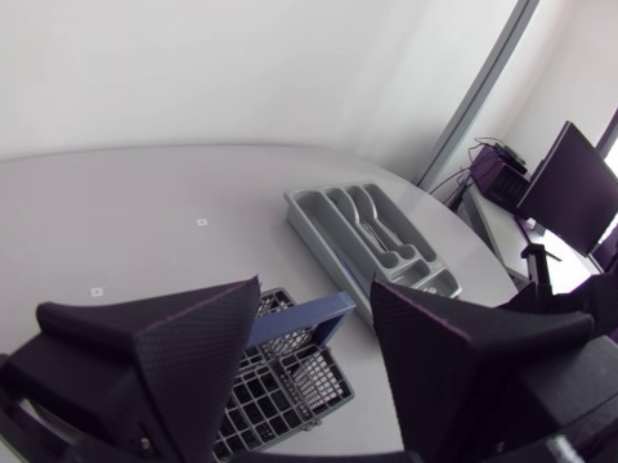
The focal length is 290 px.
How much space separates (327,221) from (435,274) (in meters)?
0.260

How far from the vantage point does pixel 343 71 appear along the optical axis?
73.7 cm

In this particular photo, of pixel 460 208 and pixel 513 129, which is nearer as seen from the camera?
pixel 460 208

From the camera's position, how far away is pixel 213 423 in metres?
0.070

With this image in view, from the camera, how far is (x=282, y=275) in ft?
1.624

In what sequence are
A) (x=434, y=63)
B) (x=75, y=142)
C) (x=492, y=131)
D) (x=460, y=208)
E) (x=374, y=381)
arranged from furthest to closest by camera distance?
(x=492, y=131), (x=460, y=208), (x=434, y=63), (x=75, y=142), (x=374, y=381)

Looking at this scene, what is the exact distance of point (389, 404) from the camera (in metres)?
0.379

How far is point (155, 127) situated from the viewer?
59.3 centimetres

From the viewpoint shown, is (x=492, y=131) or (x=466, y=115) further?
(x=492, y=131)

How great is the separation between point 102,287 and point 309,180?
1.781 ft

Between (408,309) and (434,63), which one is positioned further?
(434,63)

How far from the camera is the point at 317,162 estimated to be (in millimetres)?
823

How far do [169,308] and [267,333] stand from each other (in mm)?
124

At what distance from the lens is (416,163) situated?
133.8cm

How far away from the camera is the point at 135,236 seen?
43.2 centimetres

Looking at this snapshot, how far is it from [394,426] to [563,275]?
48.88 inches

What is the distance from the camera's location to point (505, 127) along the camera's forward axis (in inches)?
64.19

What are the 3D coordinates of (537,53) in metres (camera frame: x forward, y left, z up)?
(1.156, -1.444, 1.102)

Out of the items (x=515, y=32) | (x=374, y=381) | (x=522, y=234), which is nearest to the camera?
(x=374, y=381)

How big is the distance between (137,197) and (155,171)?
0.297 ft

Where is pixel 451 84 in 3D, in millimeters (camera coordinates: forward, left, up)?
(1007, -596, 612)

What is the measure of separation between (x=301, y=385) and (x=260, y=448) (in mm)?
78

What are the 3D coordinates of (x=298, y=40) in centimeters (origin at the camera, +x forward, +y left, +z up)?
(60.1, 3.2, 46.3)
